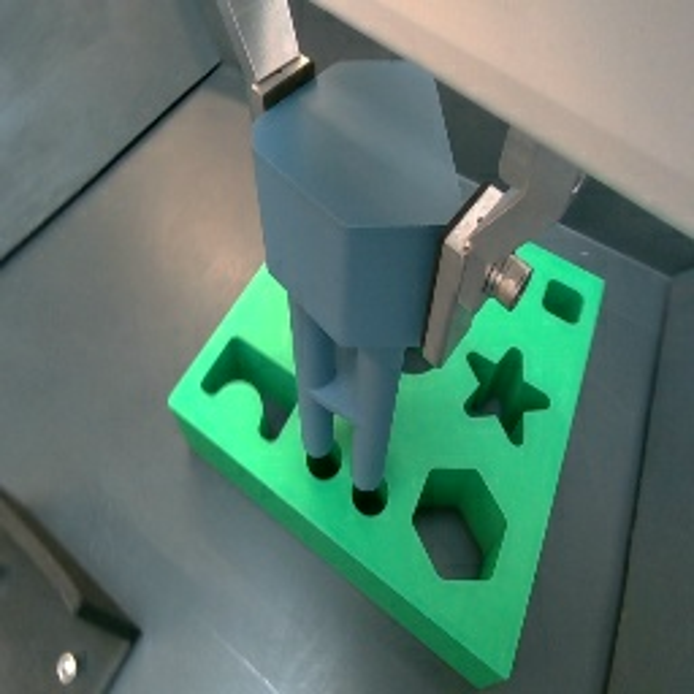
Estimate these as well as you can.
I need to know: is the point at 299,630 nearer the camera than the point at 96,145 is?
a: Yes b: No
a
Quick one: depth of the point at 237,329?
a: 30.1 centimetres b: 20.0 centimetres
a
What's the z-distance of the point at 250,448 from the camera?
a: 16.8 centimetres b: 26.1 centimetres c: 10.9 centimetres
b
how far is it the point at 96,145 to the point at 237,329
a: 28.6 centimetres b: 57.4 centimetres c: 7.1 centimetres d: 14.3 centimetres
a
